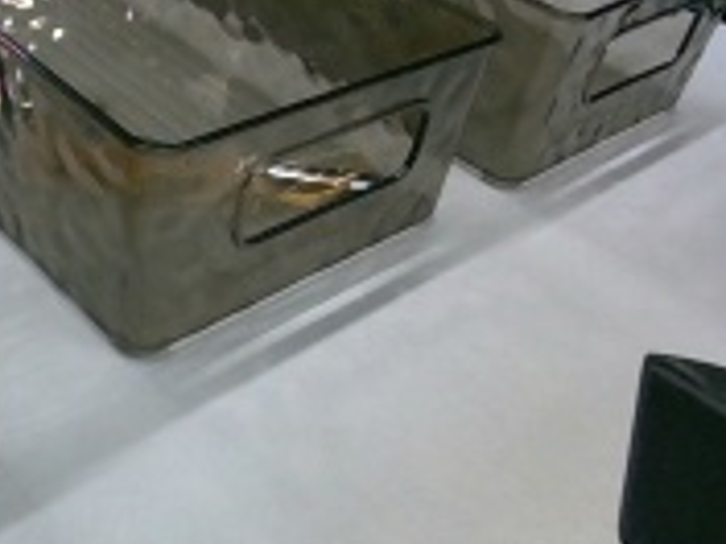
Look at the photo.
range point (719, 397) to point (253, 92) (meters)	0.34
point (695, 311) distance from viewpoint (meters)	0.35
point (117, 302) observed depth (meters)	0.26
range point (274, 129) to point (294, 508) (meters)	0.10
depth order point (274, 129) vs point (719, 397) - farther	point (274, 129)
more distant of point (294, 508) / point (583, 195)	point (583, 195)
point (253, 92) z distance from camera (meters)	0.41
